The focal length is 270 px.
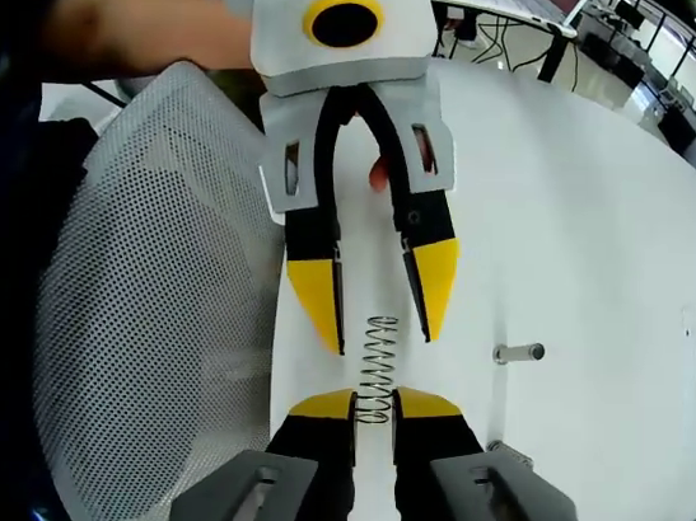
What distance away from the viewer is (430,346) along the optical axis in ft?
0.649

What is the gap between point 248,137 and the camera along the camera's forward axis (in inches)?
8.83

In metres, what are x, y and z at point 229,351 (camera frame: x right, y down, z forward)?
(-0.104, 0.077, 0.209)

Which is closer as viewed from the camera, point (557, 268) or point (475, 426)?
point (475, 426)

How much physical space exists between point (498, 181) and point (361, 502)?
1.111 feet

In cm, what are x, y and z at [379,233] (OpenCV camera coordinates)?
(2.8, -2.5, 24.0)

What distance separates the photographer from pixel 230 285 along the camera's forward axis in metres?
0.217

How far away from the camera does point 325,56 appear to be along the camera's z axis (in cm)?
8.4

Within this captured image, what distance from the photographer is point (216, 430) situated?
174mm

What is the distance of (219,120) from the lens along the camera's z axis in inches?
7.45

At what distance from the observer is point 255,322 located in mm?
234

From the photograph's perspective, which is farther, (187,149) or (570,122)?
(570,122)

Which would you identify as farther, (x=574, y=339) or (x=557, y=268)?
(x=557, y=268)

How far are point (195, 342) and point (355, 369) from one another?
0.424 feet

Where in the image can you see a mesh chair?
(153,266)

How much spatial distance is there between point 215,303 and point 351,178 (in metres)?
0.175

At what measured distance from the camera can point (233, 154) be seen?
210mm

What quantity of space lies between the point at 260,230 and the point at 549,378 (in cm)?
30.1
